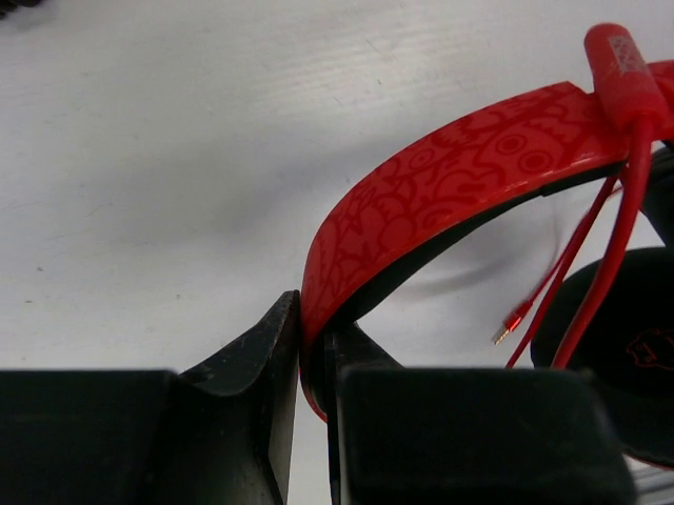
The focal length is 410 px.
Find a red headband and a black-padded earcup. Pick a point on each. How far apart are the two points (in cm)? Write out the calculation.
Red headband: at (546, 141), depth ≈ 7.9 cm
Black-padded earcup: at (626, 347), depth ≈ 15.2 cm
Offset across the image ≈ 8.9 cm
Depth offset = 15.2 - 7.9 = 7.3 cm
Straight-line distance = sqrt(offset across the image^2 + depth offset^2) = sqrt(8.9^2 + 7.3^2) = 11.5 cm
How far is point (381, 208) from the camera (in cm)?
9.3
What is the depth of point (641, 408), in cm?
14.8
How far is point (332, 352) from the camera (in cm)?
9.0
